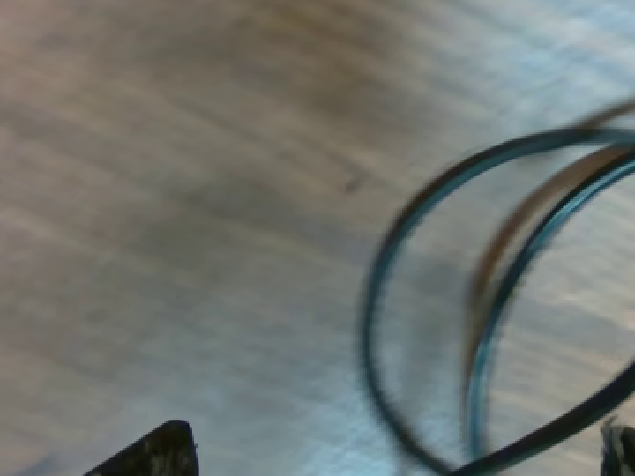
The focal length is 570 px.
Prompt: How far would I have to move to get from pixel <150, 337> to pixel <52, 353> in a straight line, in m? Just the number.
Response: 0.027

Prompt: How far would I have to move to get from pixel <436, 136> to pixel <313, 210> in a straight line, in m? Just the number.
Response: 0.035

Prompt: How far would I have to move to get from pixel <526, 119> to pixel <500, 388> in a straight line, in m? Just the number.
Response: 0.071

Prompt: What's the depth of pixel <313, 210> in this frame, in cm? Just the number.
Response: 14.3

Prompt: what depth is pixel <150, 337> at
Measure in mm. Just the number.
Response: 157

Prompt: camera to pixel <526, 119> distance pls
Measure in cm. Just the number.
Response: 13.1

